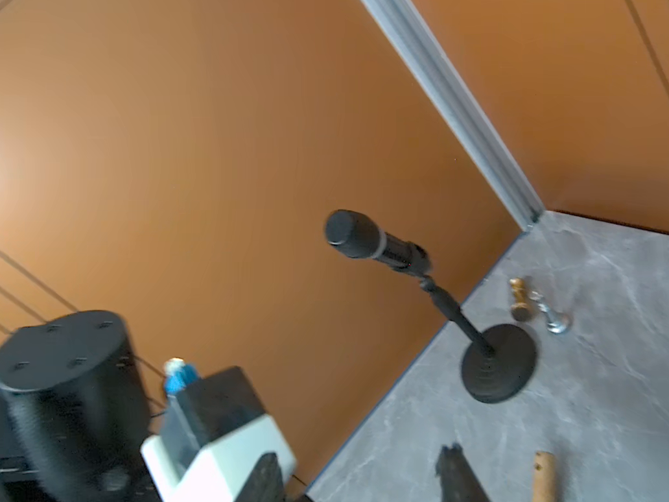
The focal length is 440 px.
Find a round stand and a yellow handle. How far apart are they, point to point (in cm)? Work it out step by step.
Round stand: pixel (496, 377), depth: about 59.2 cm
Yellow handle: pixel (543, 461), depth: about 45.5 cm
Offset in the image plane: about 3.8 cm
Depth offset = 59.2 - 45.5 = 13.7 cm
Straight-line distance = sqrt(offset in the image plane^2 + depth offset^2) = sqrt(3.8^2 + 13.7^2) = 14.2 cm
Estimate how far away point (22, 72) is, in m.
0.548
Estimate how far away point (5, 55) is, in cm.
53.8
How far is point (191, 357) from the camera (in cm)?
67.8
